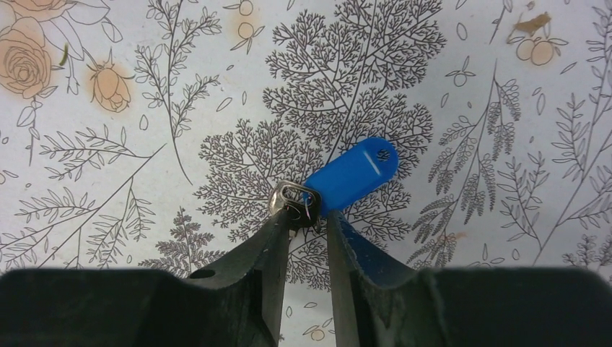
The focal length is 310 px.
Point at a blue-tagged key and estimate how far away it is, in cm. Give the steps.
Position in the image: (364, 168)
Edge pixels: (321, 196), (393, 148)
Size in pixels = √((393 - 321)² + (196 - 148)²) = 87 px
Real size ≈ 3.9 cm
Distance = focal length · real size / size in pixels = 310 · 3.9 / 87 = 13.9 cm
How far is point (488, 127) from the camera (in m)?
0.144
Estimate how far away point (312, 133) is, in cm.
14.5
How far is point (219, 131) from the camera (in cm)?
14.5
